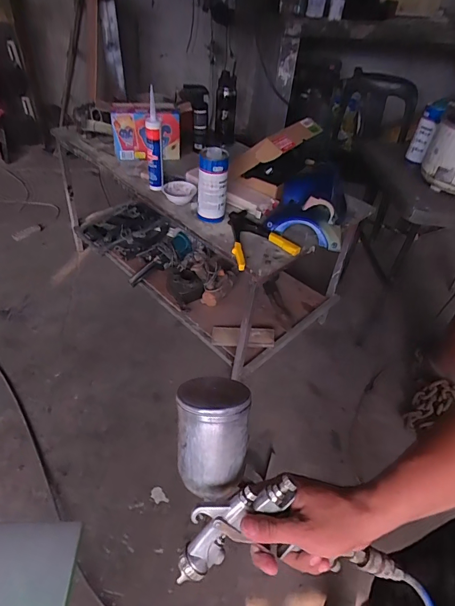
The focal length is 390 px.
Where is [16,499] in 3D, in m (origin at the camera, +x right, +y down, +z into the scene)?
(-0.609, 0.568, 1.130)

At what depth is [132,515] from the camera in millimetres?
1136

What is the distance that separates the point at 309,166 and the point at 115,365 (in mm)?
1051

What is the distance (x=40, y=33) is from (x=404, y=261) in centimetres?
233.2

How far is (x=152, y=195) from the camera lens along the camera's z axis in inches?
50.22

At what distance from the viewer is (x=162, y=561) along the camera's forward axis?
105.6 centimetres

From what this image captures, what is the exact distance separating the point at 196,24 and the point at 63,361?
199.5 cm

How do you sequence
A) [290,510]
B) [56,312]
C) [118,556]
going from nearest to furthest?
[290,510] → [118,556] → [56,312]

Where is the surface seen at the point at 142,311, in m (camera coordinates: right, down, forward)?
(-0.353, 0.034, 1.630)

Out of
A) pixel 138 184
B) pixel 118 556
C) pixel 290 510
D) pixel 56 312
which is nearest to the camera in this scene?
pixel 290 510

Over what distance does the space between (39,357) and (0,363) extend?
0.463 feet

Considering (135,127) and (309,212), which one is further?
(135,127)

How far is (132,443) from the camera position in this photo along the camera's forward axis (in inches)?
50.40

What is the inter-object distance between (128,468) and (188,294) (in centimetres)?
65.6

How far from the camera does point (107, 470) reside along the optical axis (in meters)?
1.249

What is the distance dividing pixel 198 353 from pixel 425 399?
858 millimetres

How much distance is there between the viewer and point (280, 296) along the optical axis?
164.7cm

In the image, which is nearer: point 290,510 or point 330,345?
point 290,510

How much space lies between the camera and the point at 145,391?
141.3cm

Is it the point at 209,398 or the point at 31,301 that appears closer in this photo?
the point at 209,398

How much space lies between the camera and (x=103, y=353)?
5.105 ft

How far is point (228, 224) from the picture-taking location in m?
1.173

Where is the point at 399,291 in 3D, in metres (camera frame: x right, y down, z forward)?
(0.717, -0.050, 1.629)
